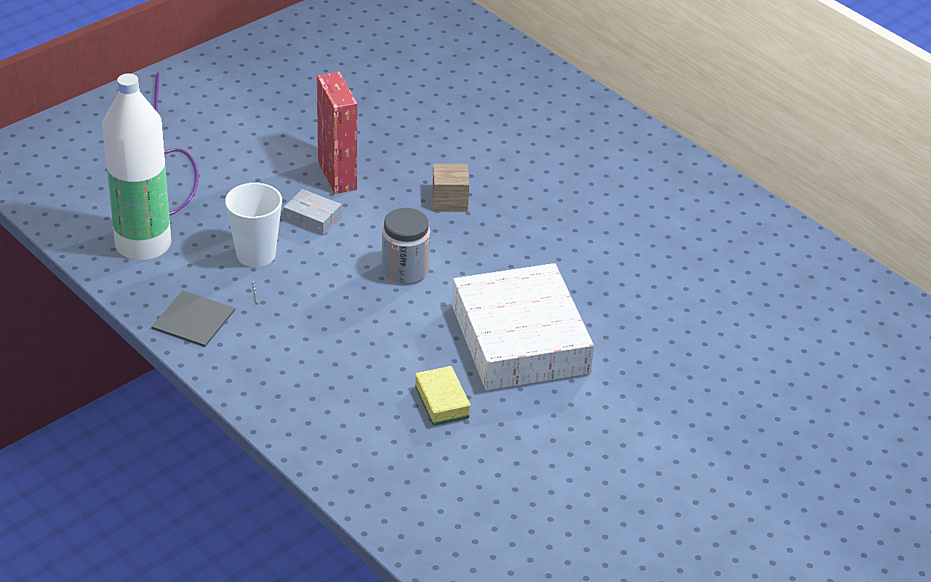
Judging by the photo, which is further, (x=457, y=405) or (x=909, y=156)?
(x=909, y=156)

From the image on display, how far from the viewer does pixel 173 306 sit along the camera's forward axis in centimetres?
285.3

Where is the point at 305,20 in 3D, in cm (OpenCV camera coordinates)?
(-29.5, -49.9, 346.5)

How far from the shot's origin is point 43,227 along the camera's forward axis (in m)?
2.99

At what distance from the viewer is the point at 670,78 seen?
320.4 centimetres

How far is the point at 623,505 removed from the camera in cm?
259.1

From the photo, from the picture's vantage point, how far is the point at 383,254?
290.4 centimetres

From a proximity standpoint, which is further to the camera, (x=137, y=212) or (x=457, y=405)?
(x=137, y=212)

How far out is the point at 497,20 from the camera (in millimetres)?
3491

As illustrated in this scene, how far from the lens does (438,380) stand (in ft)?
8.93

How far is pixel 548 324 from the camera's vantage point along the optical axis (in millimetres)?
2778

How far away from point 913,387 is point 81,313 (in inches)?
62.45

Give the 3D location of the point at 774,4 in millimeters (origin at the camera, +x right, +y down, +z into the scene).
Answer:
(483, -449, 2943)

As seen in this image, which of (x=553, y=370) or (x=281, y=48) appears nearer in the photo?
(x=553, y=370)

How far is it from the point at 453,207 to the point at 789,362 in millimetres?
607

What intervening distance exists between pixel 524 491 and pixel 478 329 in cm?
28.0

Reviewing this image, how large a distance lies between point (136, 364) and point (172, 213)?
2.575 ft
